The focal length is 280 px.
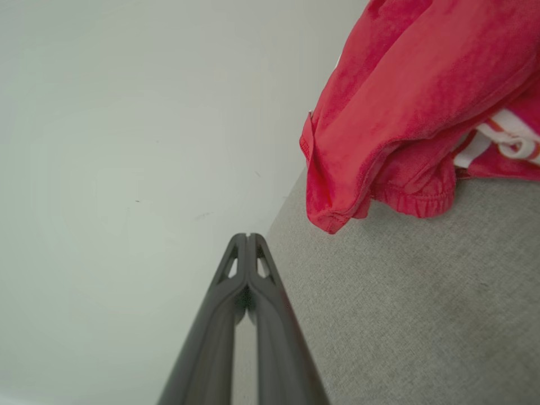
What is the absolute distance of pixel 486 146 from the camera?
0.430 feet

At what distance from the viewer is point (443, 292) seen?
0.158m

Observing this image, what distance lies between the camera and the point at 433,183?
0.144 meters

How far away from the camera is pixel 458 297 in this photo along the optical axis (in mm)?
152

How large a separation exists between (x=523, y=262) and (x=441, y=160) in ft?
0.197

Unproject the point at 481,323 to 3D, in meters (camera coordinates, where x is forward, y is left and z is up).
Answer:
(0.140, -0.104, -0.060)

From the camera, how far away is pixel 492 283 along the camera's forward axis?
0.141 m

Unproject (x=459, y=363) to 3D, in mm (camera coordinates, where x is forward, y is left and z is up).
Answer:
(141, -95, -81)

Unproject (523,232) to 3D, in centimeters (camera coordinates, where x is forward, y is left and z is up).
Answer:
(13.5, -12.0, -1.4)

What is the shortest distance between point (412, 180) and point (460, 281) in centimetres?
6.3

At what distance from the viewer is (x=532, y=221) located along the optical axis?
0.436 ft

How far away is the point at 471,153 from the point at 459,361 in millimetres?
103

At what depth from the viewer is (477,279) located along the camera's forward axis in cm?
14.6

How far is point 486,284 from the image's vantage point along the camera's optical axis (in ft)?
0.467

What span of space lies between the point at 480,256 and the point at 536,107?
0.076 meters

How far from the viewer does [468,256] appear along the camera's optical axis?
153mm
